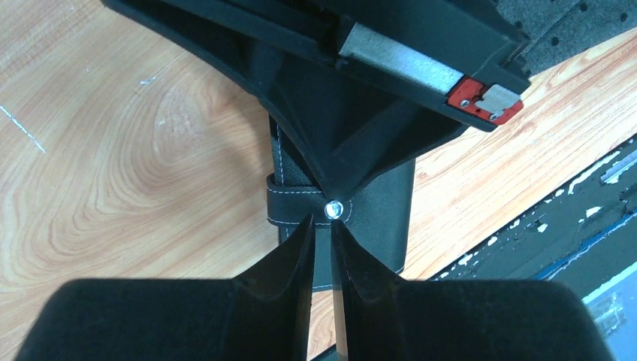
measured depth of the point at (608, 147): 9 inches
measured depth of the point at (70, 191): 6 inches
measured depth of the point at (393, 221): 7 inches
